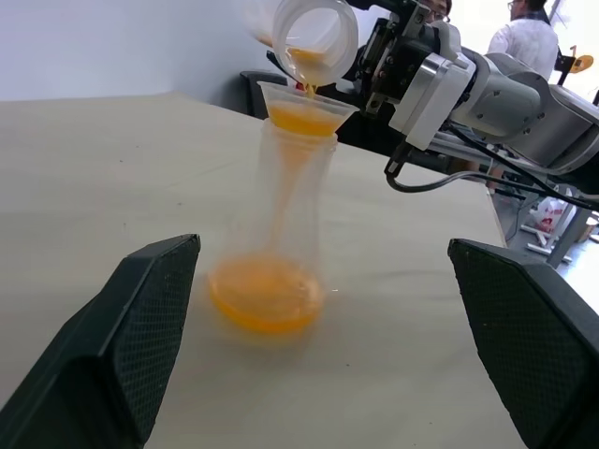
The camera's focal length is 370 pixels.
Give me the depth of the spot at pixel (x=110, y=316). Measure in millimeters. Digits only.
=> 61
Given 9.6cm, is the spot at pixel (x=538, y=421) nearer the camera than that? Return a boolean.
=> True
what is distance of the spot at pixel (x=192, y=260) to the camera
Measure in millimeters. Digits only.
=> 98
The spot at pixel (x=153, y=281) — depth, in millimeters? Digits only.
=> 71
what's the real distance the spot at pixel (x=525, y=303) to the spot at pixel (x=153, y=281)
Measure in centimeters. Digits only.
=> 7.1
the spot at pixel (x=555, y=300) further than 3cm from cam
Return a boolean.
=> True
